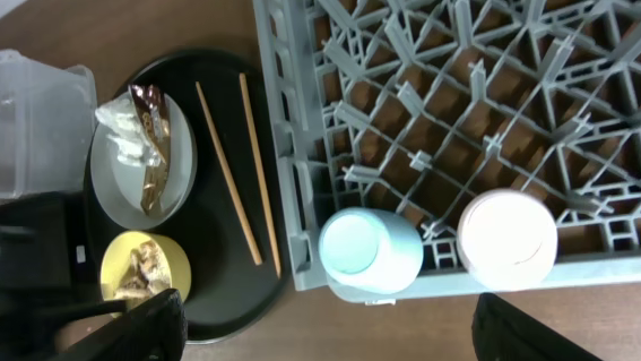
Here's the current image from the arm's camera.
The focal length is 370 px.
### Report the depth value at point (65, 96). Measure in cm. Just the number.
51.8

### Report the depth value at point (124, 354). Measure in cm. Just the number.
6.9

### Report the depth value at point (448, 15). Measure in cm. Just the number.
34.5

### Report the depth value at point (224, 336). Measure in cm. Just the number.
42.9

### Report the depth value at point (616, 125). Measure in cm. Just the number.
28.6

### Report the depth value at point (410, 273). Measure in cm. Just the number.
31.0

